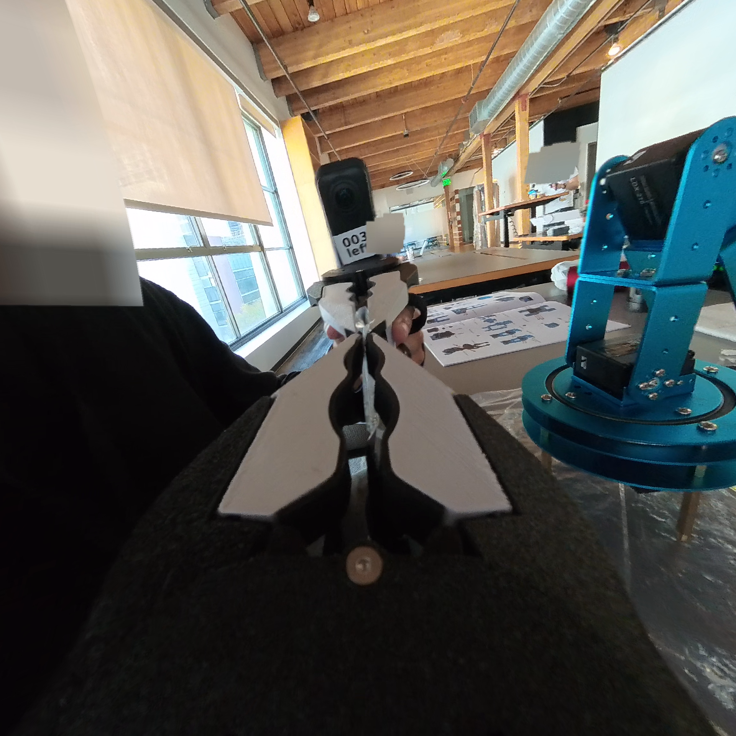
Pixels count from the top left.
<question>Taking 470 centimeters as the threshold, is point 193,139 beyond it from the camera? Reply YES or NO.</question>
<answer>NO</answer>
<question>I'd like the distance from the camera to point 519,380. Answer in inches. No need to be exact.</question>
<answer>roughly 15 inches</answer>
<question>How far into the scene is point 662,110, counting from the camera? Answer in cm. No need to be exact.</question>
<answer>roughly 439 centimeters</answer>
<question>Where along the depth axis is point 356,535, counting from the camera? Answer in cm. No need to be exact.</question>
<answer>roughly 22 centimeters</answer>
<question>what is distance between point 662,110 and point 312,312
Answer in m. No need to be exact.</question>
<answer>roughly 5.78 meters</answer>
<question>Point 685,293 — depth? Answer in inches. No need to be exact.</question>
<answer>roughly 6 inches</answer>
